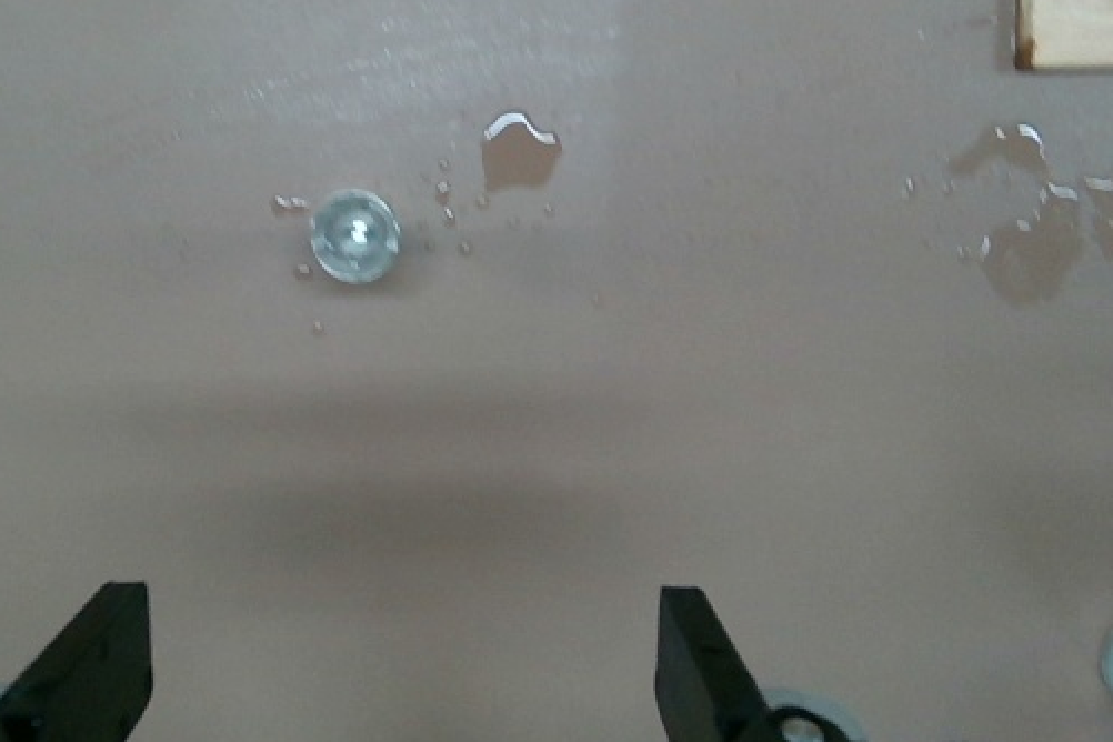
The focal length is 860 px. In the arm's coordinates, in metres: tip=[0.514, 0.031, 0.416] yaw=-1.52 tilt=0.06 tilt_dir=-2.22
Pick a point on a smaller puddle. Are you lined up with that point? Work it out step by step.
Smaller puddle: at (518, 145)
Going straight down, the gripper lands at: (419, 285)
Error right in the image: about 0.070 m
Error up in the image: about 0.093 m
Image right, in the arm's axes = (cos(yaw), sin(yaw)) = (cos(-1.52), sin(-1.52)) = (0.051, -0.999)
Image up, in the arm's axes = (-sin(yaw), cos(yaw)) = (0.999, 0.051)
Move = error right * image right + error up * image up = 0.070 * (0.051, -0.999) + 0.093 * (0.999, 0.051) = (0.096, -0.065) m
Goal = tip + move = (0.514, 0.031) + (0.096, -0.065) = (0.610, -0.034) m
Length of the move = sqrt(0.096^2 + (-0.065)^2) = 0.116 m
Lined up (within 0.02 m)? 0.116 >= 0.02, so no
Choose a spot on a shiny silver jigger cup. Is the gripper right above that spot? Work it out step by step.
Shiny silver jigger cup: at (352, 236)
Going straight down, the gripper lands at: (419, 285)
Error right in the image: about -0.043 m
Error up in the image: about 0.035 m
Image right, in the arm's axes = (cos(yaw), sin(yaw)) = (cos(-1.52), sin(-1.52)) = (0.051, -0.999)
Image up, in the arm's axes = (-sin(yaw), cos(yaw)) = (0.999, 0.051)
Move = error right * image right + error up * image up = -0.043 * (0.051, -0.999) + 0.035 * (0.999, 0.051) = (0.033, 0.045) m
Goal = tip + move = (0.514, 0.031) + (0.033, 0.045) = (0.547, 0.076) m
Length of the move = sqrt(0.033^2 + 0.045^2) = 0.056 m
Lined up (within 0.02 m)? 0.056 >= 0.02, so no
